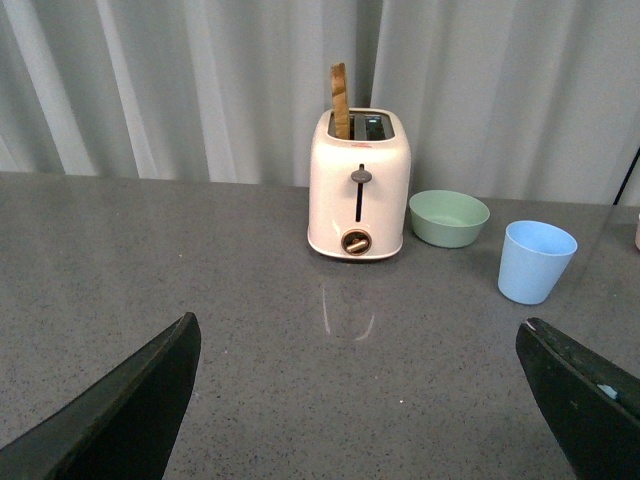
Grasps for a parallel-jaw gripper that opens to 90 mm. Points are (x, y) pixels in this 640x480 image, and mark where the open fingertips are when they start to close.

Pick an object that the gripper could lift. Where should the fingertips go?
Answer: [[495, 247], [574, 269]]

